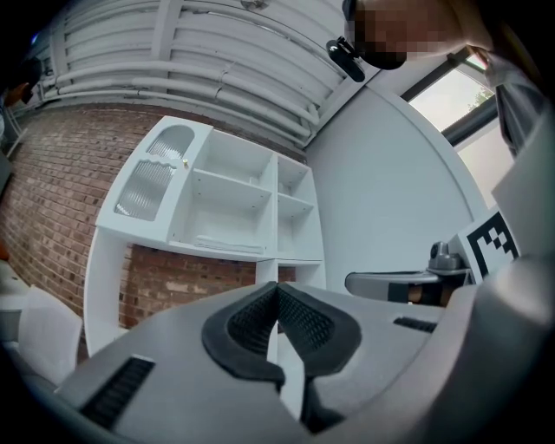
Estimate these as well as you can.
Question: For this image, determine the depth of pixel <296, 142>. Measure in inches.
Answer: Roughly 54.9 inches

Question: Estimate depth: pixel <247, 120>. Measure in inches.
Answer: Roughly 45.1 inches

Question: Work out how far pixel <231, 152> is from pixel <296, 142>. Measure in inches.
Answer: Roughly 37.6 inches

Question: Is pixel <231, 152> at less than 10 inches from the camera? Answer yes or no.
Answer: No

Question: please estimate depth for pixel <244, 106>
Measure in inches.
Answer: Roughly 37.2 inches

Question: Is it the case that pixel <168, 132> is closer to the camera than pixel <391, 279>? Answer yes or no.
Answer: No

